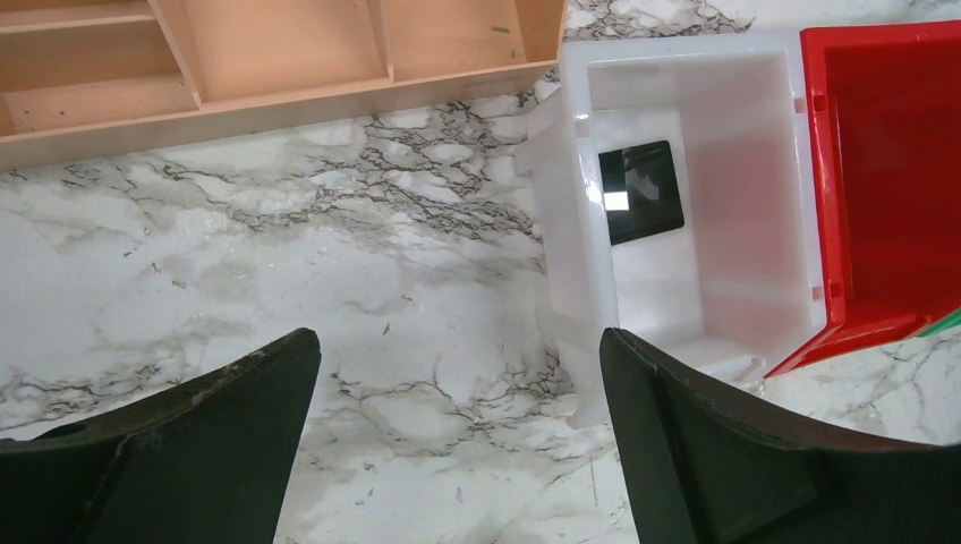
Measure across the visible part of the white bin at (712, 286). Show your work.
Physical span ≈ 13.0 cm
Edge pixels: (543, 238), (816, 212)
Span in pixels = sqrt((816 - 543)^2 + (238 - 212)^2) = 274 px
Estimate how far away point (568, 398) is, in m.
0.290
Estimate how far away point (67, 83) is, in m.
0.213
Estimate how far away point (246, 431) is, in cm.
10.1
